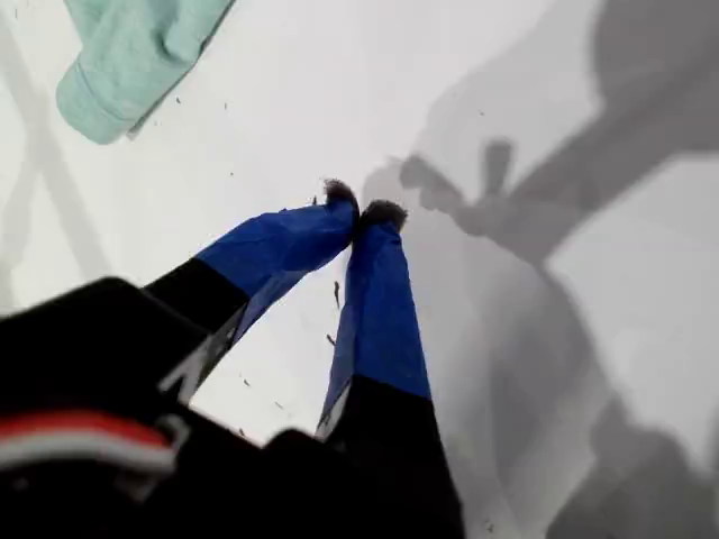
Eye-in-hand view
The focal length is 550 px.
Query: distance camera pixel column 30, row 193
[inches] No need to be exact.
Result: 15 inches.
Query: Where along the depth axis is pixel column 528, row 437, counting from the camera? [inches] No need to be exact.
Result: 6 inches.
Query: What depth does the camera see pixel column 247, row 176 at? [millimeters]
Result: 220 millimeters.
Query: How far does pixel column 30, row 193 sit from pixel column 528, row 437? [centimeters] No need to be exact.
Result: 35 centimeters.
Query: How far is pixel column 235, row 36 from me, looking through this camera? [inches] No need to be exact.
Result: 8 inches.
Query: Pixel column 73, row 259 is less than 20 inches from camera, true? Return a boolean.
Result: True
